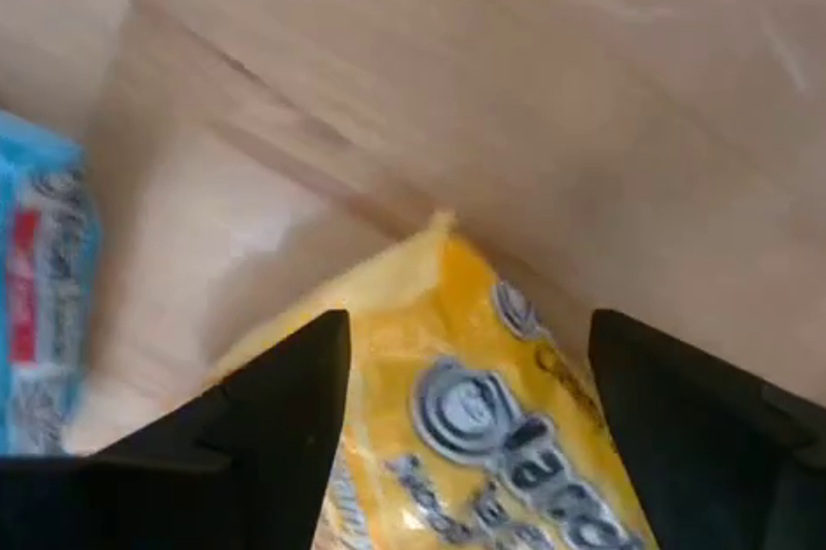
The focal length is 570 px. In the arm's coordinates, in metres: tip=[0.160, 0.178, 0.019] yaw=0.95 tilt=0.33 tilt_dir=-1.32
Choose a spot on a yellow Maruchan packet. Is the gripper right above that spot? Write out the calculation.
Yellow Maruchan packet: at (480, 464)
Where the gripper would land: (481, 324)
Error right in the image ≈ 0.003 m
Error up in the image ≈ -0.033 m
Image right, in the arm's axes = (cos(yaw), sin(yaw)) = (cos(0.95), sin(0.95)) = (0.582, 0.813)
Image up, in the arm's axes = (-sin(yaw), cos(yaw)) = (-0.813, 0.582)
Move = error right * image right + error up * image up = 0.003 * (0.582, 0.813) + (-0.033) * (-0.813, 0.582) = (0.029, -0.017) m
New position = tip + move = (0.160, 0.178) + (0.029, -0.017) = (0.189, 0.161) m
Distance to move = sqrt(0.029^2 + (-0.017)^2) = 0.034 m
Lined up (within 0.02 m)? 0.034 >= 0.02, so no
